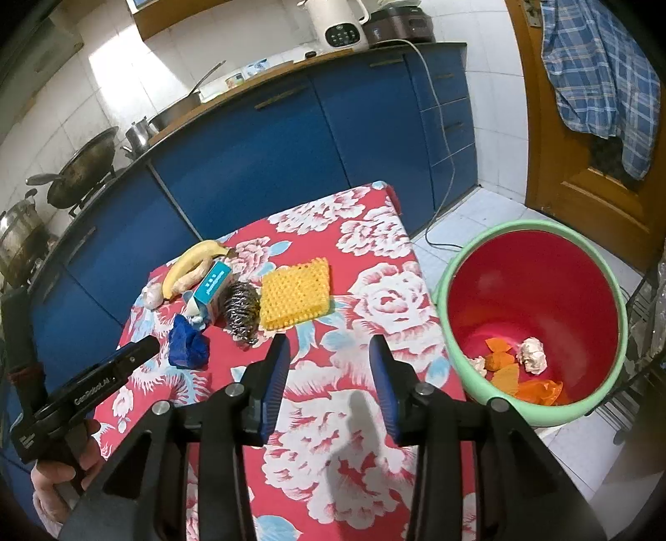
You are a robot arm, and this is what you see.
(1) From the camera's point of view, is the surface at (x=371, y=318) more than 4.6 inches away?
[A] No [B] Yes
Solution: [B]
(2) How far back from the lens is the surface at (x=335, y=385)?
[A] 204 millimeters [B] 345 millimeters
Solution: [A]
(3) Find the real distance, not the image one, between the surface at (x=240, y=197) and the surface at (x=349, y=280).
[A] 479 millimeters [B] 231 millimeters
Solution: [A]
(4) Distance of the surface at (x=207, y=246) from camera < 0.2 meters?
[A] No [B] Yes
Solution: [A]
